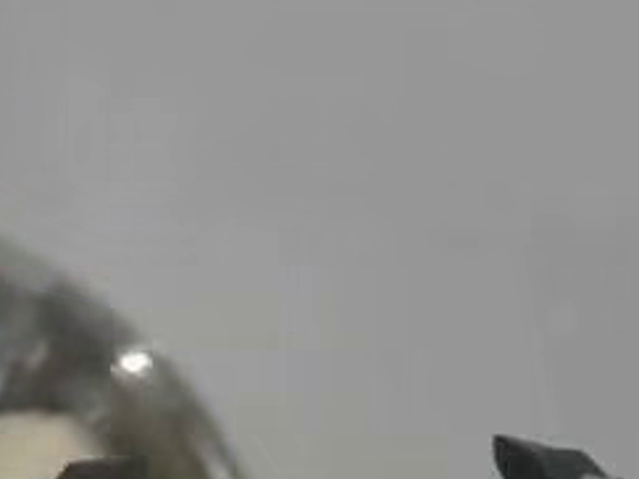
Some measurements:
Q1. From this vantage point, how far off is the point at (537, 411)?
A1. 20.1 in, roughly.

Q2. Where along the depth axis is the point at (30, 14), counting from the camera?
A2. 31.0 in.

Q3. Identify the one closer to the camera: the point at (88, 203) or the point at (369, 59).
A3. The point at (369, 59) is in front.

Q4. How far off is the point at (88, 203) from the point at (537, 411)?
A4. The distance is about 16.0 in.

